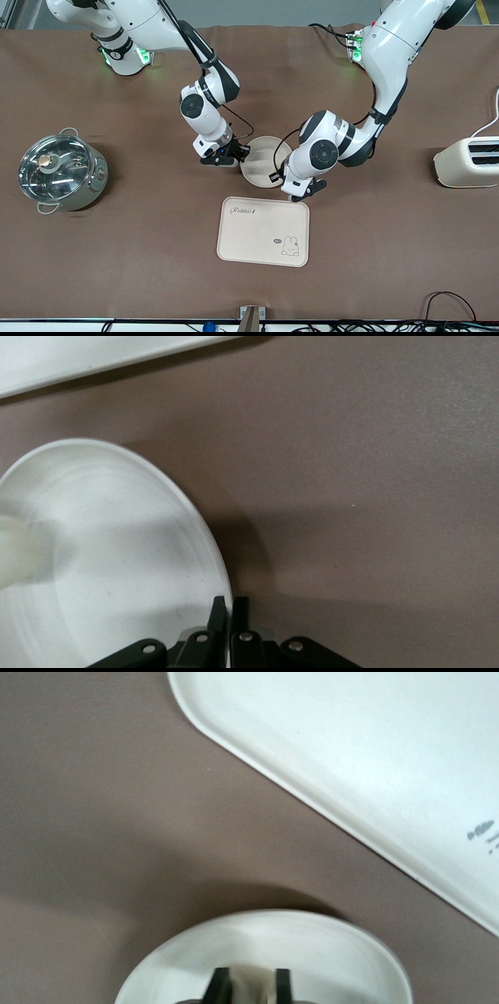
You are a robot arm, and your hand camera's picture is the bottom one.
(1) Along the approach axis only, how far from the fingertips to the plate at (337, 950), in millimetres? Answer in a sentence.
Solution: Along the tool axis, the plate at (337, 950) sits beyond the tool tip by 24 millimetres.
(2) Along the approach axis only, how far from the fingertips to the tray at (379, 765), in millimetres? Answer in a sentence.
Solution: Along the tool axis, the tray at (379, 765) sits beyond the tool tip by 14 millimetres.
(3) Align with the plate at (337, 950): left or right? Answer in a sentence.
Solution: In the photo, the plate at (337, 950) is found to the right of the gripper.
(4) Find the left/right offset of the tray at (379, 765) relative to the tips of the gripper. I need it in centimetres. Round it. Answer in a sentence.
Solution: Laterally, the tray at (379, 765) lies away from the gripper tips by 7 centimetres to the right.
